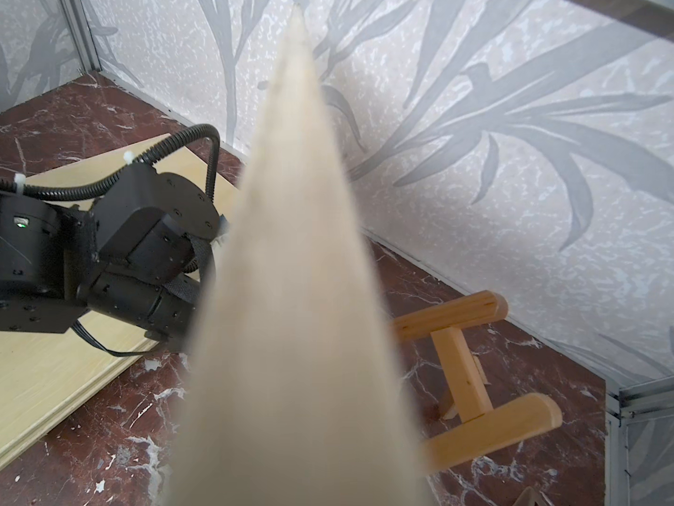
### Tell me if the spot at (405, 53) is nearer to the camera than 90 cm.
Yes.

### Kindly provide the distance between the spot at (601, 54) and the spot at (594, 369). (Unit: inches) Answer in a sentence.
A string stretched from the spot at (601, 54) to the spot at (594, 369) would measure 16.9 in.

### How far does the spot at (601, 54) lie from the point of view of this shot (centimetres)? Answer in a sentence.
In camera coordinates, the spot at (601, 54) has a depth of 36.2 cm.

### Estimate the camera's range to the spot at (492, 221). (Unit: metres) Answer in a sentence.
The distance between the lens and the spot at (492, 221) is 0.514 m.

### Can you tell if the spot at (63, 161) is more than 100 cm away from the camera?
No.

